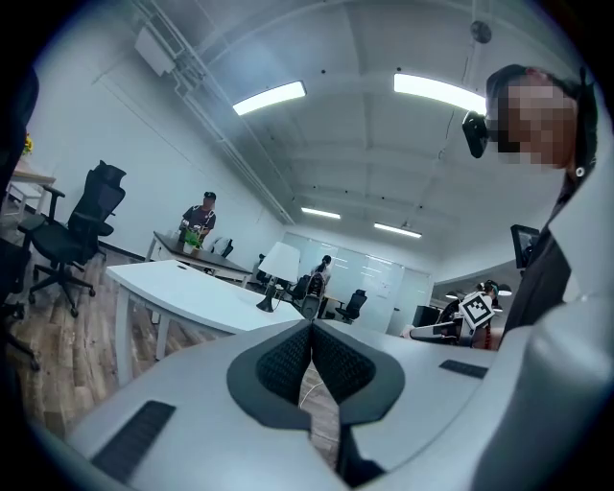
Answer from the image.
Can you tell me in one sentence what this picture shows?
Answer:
A fisheye view past a pair of dark gripper jaws shows a bright office with desks, black chairs, a lamp and several people, one of them close by on the right with a blurred face.
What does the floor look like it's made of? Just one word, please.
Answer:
Wood
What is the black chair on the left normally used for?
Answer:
It is normally used for sitting on, such as while working at a desk.
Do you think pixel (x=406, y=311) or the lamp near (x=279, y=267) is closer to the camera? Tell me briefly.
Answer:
Of pixel (x=406, y=311) and the lamp near (x=279, y=267), nearest the camera position is the lamp near (x=279, y=267).
